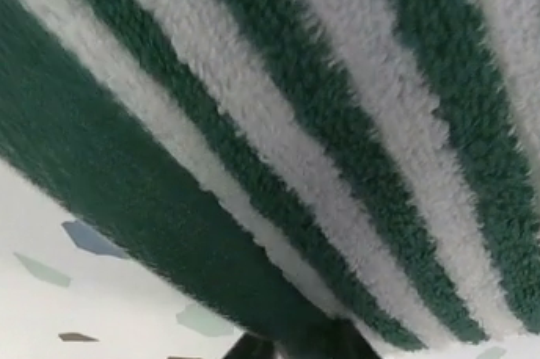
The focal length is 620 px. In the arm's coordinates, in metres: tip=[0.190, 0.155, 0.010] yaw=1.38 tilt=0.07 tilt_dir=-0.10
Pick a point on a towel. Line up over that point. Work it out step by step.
Towel: at (423, 79)
Spot straight below the gripper: (303, 326)
Error right in the image ≈ 0.017 m
Error up in the image ≈ 0.075 m
Image right, in the arm's axes = (cos(yaw), sin(yaw)) = (cos(1.38), sin(1.38)) = (0.190, 0.982)
Image up, in the arm's axes = (-sin(yaw), cos(yaw)) = (-0.982, 0.190)
Move = error right × image right + error up × image up = 0.017 × (0.190, 0.982) + 0.075 × (-0.982, 0.190) = (-0.070, 0.031) m
Target = tip + move = (0.190, 0.155) + (-0.070, 0.031) = (0.120, 0.186) m
Distance to move = √((-0.070)² + 0.031²) = 0.077 m
Lined up before moving (within 0.02 m)? 0.077 ≥ 0.02, so no
